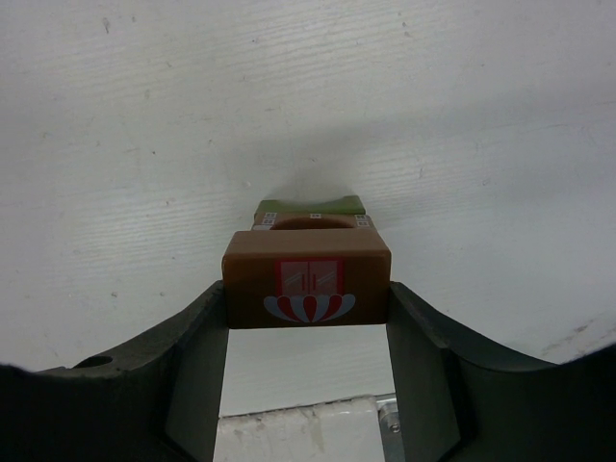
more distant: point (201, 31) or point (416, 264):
Point (416, 264).
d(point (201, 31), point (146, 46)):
0.030 meters.
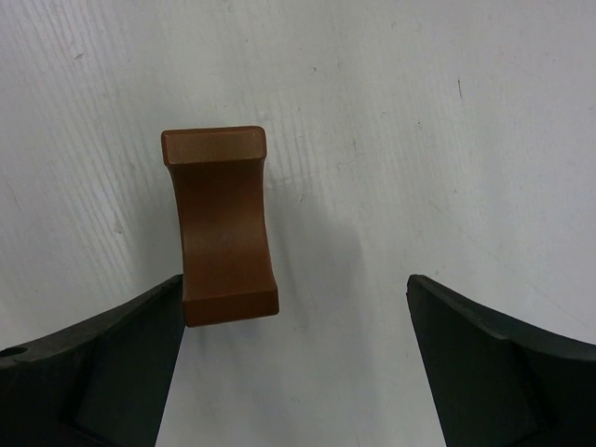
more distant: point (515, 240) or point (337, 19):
Point (515, 240).
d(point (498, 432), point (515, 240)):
0.148 meters.
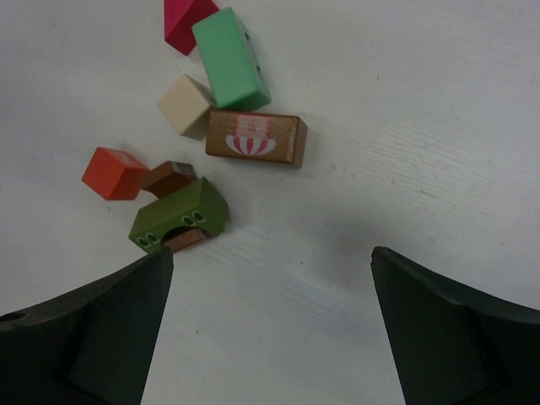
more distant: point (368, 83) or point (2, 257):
Point (2, 257).
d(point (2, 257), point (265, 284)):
0.257 meters.
